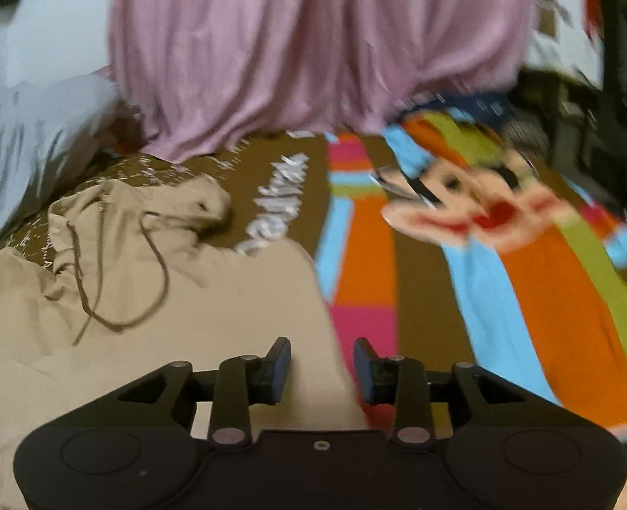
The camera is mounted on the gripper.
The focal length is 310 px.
| depth to the spot at 590,218 | 31.5 centimeters |
| the spot at 360,122 range from camera | 105.4 centimeters |
| range to the spot at 558,83 | 68.7 centimeters |
| far object the spot at 369,298 vs the spot at 233,129 | the spot at 233,129 |
| dist the spot at 277,206 to the spot at 590,218 | 48.3 centimeters |
| the spot at 369,298 / the spot at 509,84 distance | 115.4 centimeters |
| d(the spot at 233,129, the spot at 360,122) | 47.2 centimeters |
